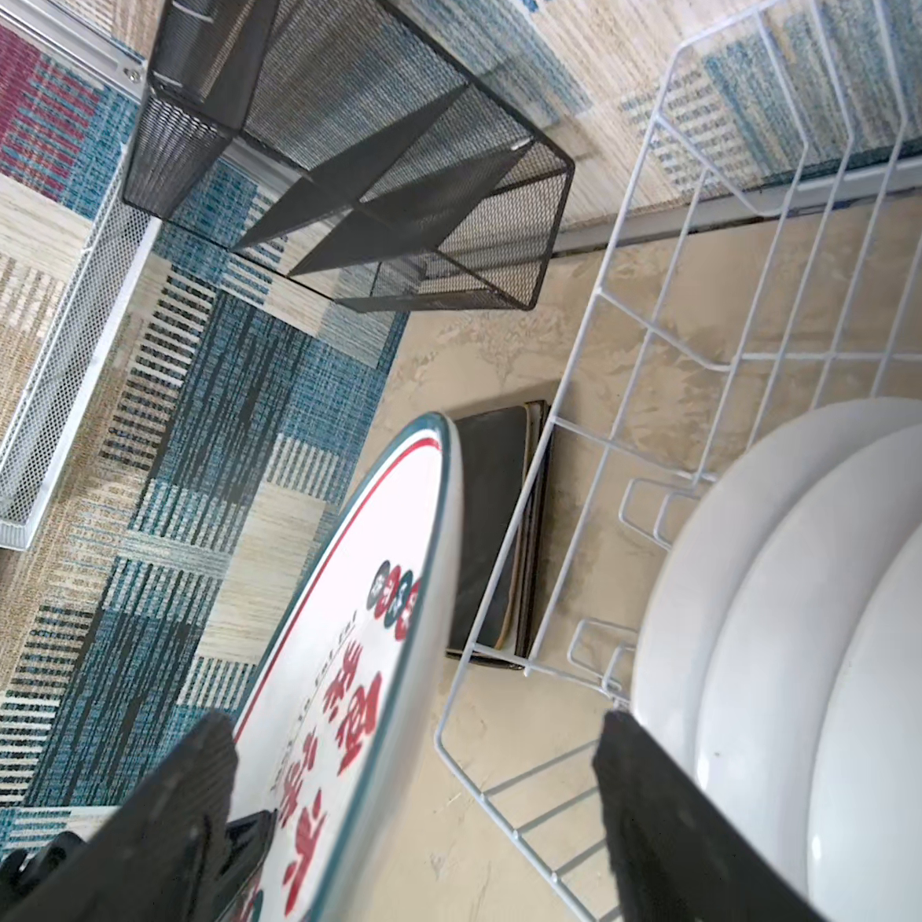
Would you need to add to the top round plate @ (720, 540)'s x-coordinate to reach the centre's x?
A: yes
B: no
B
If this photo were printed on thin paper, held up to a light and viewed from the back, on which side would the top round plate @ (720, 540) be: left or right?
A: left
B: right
A
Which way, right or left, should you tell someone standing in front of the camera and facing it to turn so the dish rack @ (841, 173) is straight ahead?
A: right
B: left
B
